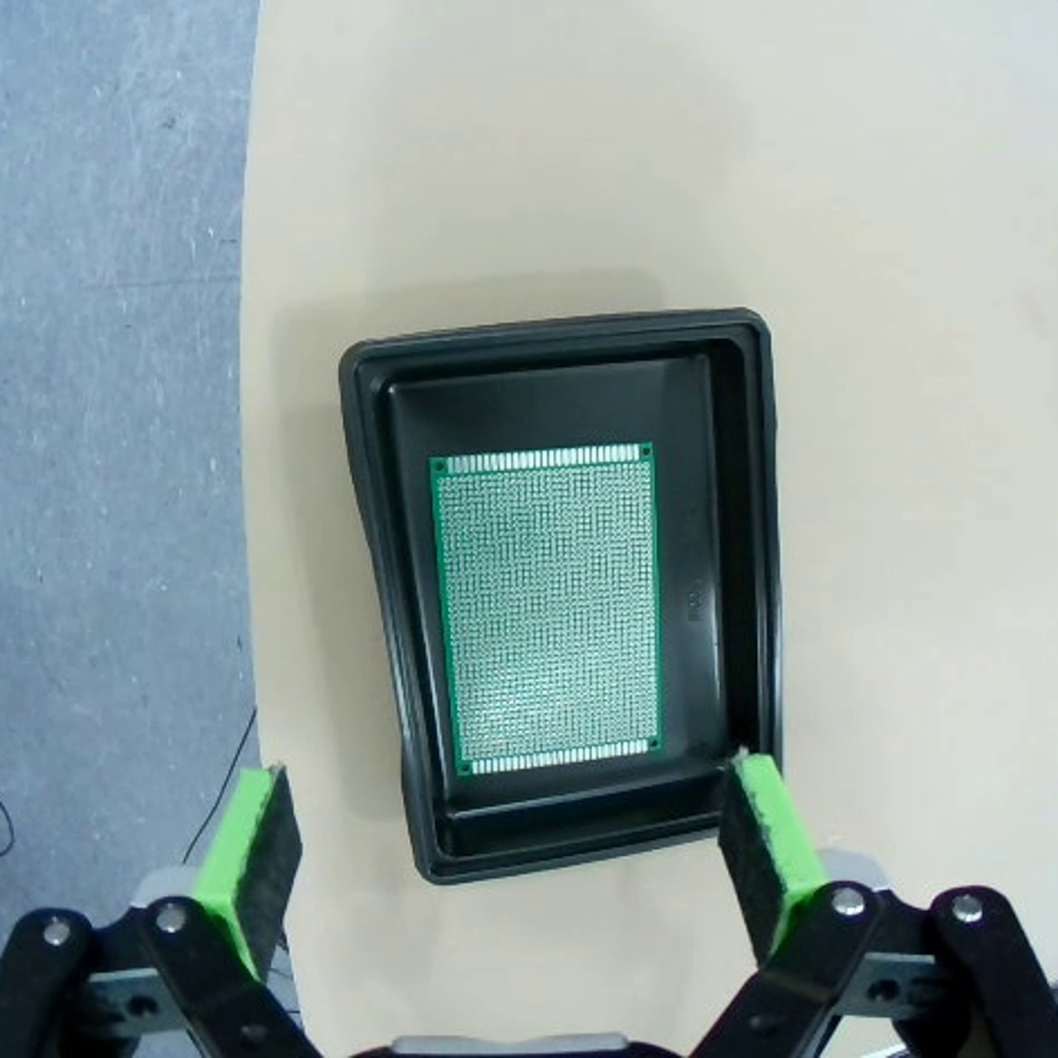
the board broader than 100 mm
A. No
B. Yes

A. No

Give me the depth of the board.
A. 287 mm
B. 183 mm
C. 117 mm
D. 74 mm

A. 287 mm

